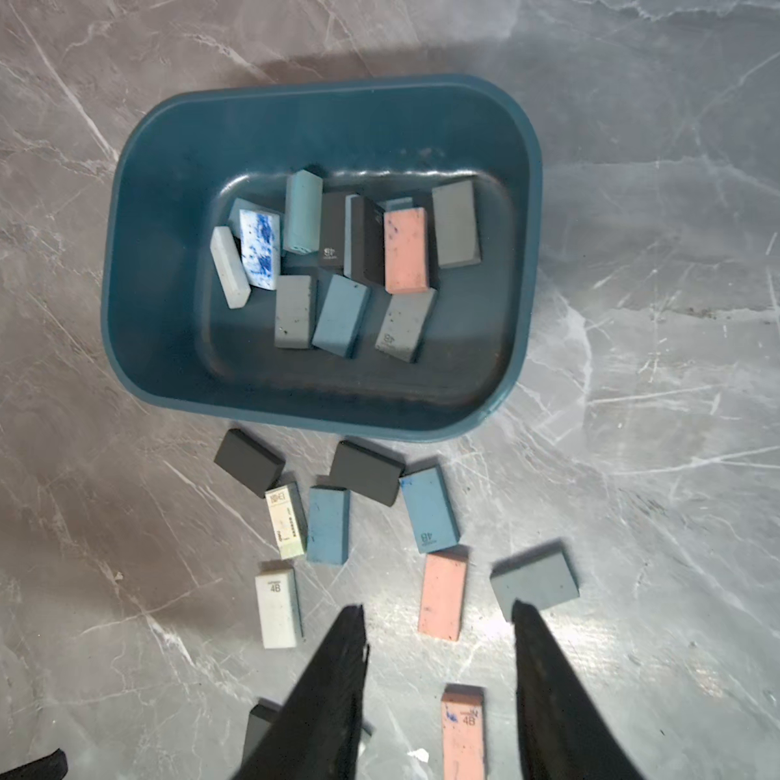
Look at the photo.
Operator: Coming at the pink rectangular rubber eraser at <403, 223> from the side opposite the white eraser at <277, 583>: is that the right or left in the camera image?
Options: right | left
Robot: right
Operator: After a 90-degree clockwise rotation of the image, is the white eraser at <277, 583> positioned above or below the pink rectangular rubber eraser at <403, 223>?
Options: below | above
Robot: above
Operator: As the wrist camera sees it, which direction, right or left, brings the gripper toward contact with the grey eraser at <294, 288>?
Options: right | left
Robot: left
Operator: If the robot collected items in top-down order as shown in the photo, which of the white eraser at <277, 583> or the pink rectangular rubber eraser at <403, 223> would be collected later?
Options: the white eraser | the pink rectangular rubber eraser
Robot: the white eraser
